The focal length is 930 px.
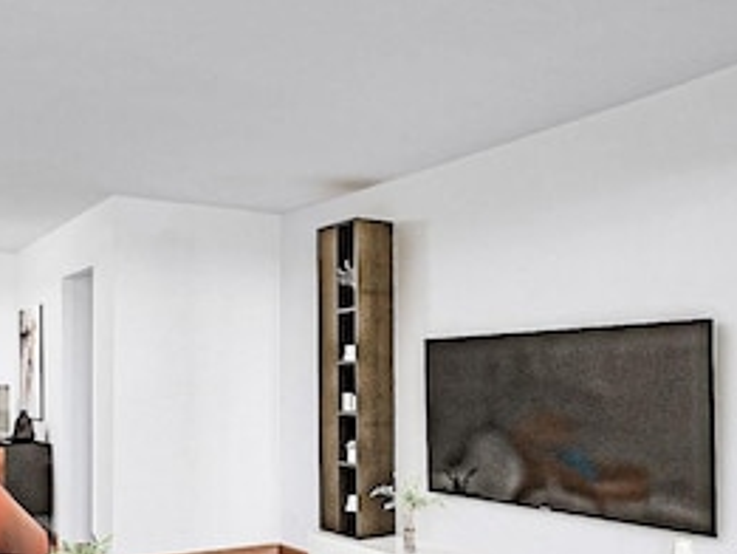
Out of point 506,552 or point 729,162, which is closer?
point 729,162

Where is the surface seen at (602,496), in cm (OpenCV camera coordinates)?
(108, 101, 421)

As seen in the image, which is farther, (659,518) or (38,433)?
(38,433)

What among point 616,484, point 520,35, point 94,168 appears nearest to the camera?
point 520,35

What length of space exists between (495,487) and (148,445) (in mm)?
2572

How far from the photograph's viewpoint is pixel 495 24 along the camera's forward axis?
3412 millimetres

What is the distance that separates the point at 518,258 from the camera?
4.92 m

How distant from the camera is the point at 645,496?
4014 millimetres

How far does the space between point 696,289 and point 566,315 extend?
760 mm

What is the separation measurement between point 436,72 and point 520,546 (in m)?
2.43

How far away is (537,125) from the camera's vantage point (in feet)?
15.5

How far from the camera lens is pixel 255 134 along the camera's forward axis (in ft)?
15.9

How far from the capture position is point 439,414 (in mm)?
5377

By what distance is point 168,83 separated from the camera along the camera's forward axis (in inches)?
159

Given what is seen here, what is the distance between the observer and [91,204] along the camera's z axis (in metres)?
6.64

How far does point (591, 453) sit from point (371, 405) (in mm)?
1851

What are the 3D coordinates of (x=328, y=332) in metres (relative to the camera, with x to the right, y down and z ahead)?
(-0.26, 0.37, 6.11)

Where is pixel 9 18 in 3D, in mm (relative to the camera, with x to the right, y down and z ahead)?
(-1245, -885, 3302)

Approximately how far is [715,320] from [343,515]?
293 centimetres

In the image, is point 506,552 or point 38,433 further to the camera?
point 38,433

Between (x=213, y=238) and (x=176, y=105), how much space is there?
243 centimetres

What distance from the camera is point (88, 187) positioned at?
19.9 ft

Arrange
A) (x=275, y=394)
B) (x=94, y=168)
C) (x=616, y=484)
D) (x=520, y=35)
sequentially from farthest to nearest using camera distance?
(x=275, y=394)
(x=94, y=168)
(x=616, y=484)
(x=520, y=35)
